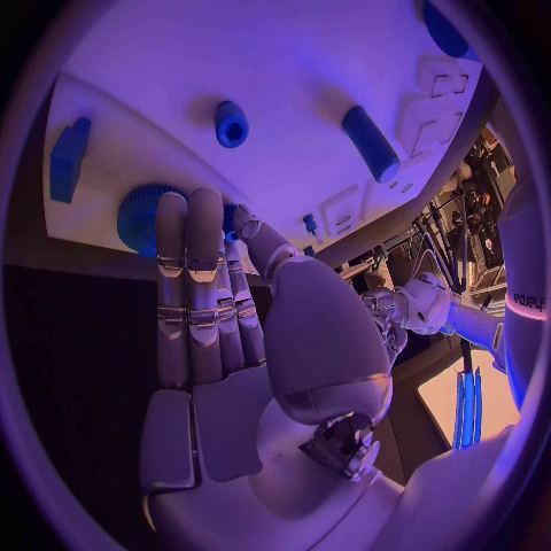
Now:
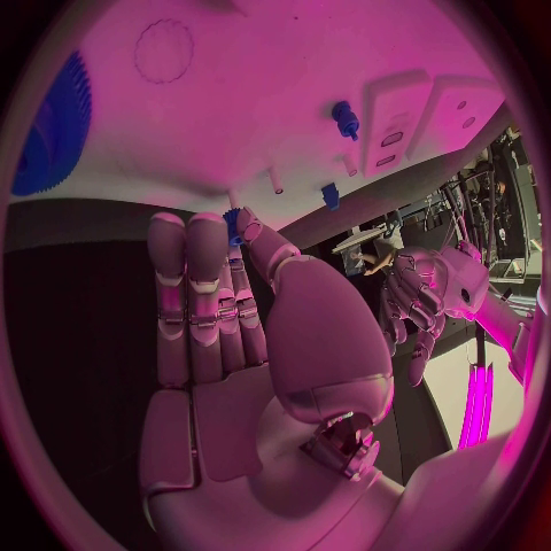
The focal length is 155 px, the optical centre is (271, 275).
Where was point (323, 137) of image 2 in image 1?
[298, 229]
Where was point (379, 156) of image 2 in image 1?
[337, 229]
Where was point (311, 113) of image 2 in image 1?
[291, 223]
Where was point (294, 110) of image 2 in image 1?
[282, 224]
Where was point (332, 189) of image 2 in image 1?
[309, 251]
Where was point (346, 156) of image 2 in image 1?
[315, 233]
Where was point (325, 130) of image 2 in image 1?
[299, 226]
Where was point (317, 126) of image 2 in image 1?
[295, 227]
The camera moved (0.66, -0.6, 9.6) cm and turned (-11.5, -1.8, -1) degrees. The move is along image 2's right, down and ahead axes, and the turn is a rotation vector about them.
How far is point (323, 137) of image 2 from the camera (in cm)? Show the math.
In image 1: (298, 229)
Lens distortion: too large to triangulate
Depth by eye: about 9.5 cm
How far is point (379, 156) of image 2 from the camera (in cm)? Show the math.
In image 1: (337, 229)
Lens distortion: too large to triangulate
Depth by eye: about 11.7 cm
